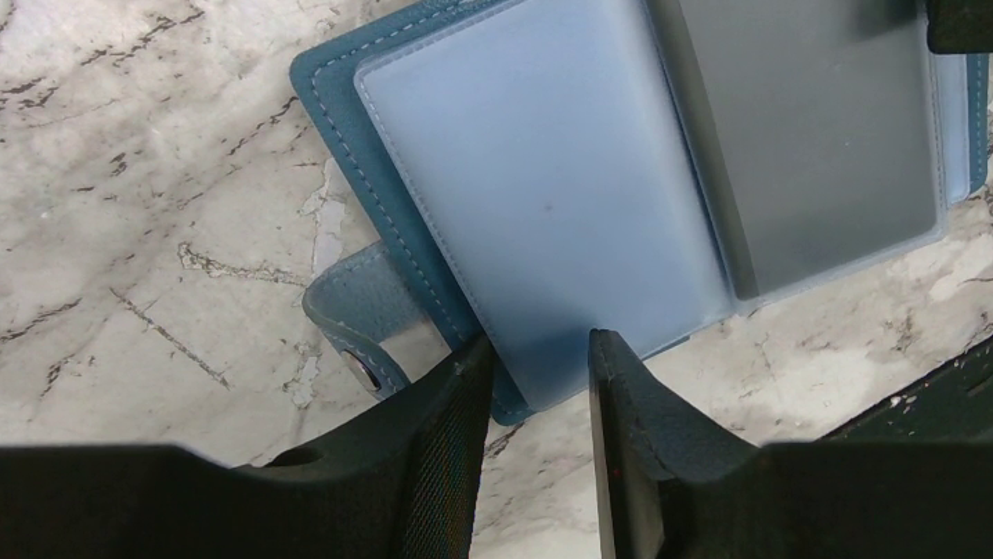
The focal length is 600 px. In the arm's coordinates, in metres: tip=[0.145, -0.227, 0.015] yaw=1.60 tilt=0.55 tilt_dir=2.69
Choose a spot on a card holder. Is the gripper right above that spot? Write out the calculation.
Card holder: pixel (488, 101)
Where the gripper would land: (540, 342)
Gap right in the picture ≈ -0.011 m
Gap up in the picture ≈ 0.059 m
Picture right, in the arm's axes = (cos(yaw), sin(yaw)) = (cos(1.60), sin(1.60)) = (-0.029, 1.000)
Picture up, in the arm's axes = (-sin(yaw), cos(yaw)) = (-1.000, -0.029)
Move = gap right * picture right + gap up * picture up = -0.011 * (-0.029, 1.000) + 0.059 * (-1.000, -0.029) = (-0.059, -0.013) m
Goal = tip + move = (0.145, -0.227) + (-0.059, -0.013) = (0.086, -0.240) m
Distance to move = sqrt((-0.059)^2 + (-0.013)^2) = 0.060 m
Lined up (within 0.02 m)? 0.060 >= 0.02, so no
